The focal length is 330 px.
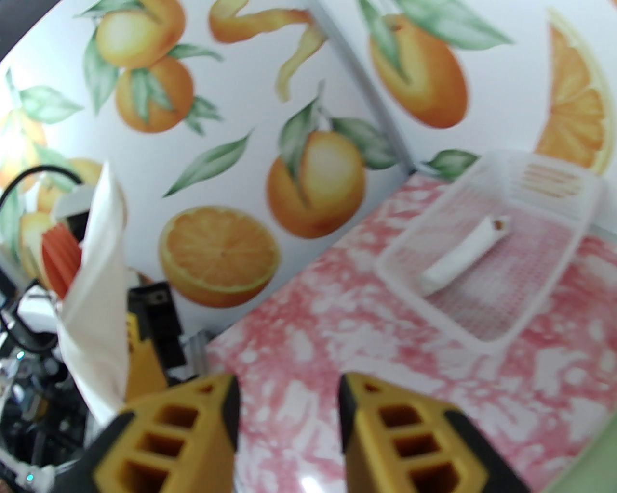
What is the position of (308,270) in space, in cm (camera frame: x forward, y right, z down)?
(76.1, 4.3, 8.8)

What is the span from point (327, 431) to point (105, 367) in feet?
1.34

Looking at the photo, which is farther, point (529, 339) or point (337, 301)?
point (337, 301)

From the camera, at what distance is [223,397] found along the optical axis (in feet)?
0.24

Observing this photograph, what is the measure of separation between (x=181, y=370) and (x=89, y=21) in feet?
2.93

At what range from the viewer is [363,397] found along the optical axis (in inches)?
2.79

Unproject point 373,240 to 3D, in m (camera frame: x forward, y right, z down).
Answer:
(0.701, 0.185, 0.016)

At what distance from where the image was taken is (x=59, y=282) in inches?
4.26

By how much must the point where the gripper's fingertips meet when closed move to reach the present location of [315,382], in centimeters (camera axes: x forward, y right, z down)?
(40.9, 4.2, 20.4)

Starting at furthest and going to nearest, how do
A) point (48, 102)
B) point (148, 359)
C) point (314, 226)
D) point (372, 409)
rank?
1. point (314, 226)
2. point (48, 102)
3. point (148, 359)
4. point (372, 409)

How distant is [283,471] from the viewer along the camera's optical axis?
38.4 centimetres

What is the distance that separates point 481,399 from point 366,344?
0.23 metres

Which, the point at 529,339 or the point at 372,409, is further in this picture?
the point at 529,339

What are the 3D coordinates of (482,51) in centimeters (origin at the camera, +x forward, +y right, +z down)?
(38.4, 31.6, -29.8)

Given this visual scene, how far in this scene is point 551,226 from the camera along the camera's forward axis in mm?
406

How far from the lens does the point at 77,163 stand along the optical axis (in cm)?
59.5

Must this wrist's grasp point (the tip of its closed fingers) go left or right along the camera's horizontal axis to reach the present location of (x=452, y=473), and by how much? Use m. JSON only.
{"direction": "right", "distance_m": 0.030}

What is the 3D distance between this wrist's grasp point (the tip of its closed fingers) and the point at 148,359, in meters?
0.11

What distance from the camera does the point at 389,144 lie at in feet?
2.73

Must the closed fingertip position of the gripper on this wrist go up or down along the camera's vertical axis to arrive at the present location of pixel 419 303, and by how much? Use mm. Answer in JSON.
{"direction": "down", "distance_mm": 41}

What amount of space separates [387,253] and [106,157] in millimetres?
612

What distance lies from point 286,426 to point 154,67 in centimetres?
75.3

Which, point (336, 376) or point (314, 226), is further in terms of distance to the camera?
point (314, 226)

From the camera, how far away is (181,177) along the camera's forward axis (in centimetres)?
69.4

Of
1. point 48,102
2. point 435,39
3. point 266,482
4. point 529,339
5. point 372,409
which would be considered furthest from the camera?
point 48,102

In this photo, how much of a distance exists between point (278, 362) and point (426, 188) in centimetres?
52.2

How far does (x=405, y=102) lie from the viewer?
2.226 ft
